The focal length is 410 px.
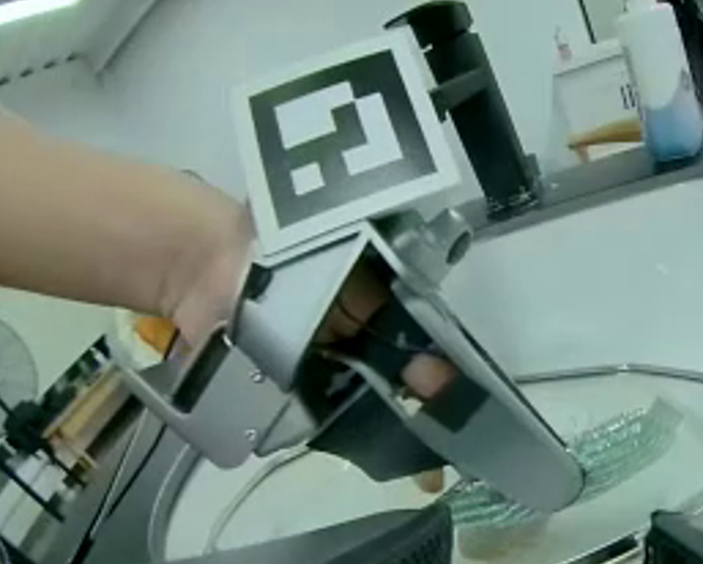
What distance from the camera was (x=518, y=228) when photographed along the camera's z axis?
329 millimetres

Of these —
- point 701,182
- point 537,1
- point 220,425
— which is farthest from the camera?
point 537,1

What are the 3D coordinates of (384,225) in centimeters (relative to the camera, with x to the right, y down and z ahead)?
(1.0, -1.8, 14.1)

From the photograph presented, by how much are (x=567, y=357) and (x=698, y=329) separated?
0.394ft

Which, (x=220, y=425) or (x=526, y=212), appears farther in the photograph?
(x=526, y=212)

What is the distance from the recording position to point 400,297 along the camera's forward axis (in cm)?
13.7

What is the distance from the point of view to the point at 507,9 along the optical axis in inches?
87.78

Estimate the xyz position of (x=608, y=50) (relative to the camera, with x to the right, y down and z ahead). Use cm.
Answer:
(124.1, -131.0, 177.8)

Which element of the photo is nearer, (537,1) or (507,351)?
(507,351)

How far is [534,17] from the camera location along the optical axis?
216.8 cm

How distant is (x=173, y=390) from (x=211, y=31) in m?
3.897

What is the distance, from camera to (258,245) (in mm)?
136

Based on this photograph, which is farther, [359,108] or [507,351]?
[507,351]

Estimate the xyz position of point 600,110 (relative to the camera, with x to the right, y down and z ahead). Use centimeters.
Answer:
(125.4, -98.3, 188.2)

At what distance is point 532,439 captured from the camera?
0.429ft

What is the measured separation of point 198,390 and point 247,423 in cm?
2.3

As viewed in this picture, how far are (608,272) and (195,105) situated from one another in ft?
13.317

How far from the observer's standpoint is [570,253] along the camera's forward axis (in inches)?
11.93

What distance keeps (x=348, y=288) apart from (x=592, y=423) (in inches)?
9.50

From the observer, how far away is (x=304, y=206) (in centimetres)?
13.3

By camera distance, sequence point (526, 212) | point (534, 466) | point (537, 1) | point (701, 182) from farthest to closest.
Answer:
point (537, 1) > point (526, 212) > point (701, 182) > point (534, 466)

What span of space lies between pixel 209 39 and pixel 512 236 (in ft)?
12.528

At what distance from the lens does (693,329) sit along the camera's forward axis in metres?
0.234
